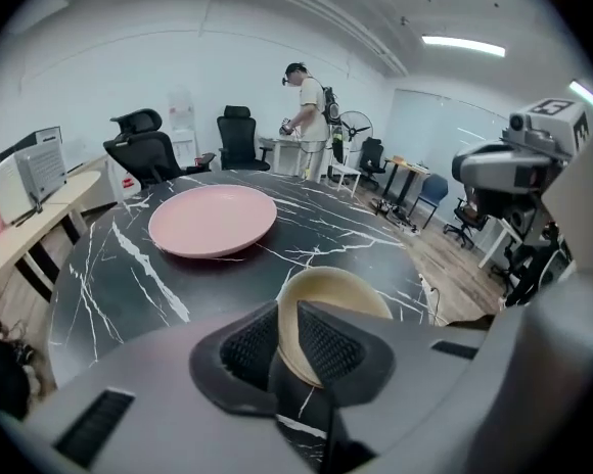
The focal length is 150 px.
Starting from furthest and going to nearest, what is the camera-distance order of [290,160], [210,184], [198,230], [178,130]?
[290,160], [178,130], [210,184], [198,230]

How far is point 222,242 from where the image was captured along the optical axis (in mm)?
244

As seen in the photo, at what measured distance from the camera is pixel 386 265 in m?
0.273

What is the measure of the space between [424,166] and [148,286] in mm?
3408

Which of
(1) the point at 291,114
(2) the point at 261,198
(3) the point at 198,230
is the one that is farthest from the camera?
(1) the point at 291,114

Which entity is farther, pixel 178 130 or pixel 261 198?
pixel 178 130

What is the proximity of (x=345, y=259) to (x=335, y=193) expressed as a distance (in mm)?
318

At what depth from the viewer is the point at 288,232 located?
307 millimetres

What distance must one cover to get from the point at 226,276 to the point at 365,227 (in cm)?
32.9

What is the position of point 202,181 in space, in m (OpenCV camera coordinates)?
(-0.317, -0.188, 0.451)

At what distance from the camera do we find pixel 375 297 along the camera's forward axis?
14.4cm

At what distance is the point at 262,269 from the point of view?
22.7 cm

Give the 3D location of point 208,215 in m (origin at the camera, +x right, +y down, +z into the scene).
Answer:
(-0.189, -0.046, 0.297)

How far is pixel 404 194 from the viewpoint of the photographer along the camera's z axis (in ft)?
8.394

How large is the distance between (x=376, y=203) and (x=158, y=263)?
2.554m

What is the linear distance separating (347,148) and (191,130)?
227.6 cm

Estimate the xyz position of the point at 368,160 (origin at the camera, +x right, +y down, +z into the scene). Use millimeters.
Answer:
(1626, -1678, 3049)

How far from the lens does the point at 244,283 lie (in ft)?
0.663

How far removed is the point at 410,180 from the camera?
2.407 metres

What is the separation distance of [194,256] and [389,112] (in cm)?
448.1

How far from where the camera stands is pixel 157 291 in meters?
0.159

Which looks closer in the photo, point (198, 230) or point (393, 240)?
point (198, 230)

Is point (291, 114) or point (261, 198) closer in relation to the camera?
point (261, 198)
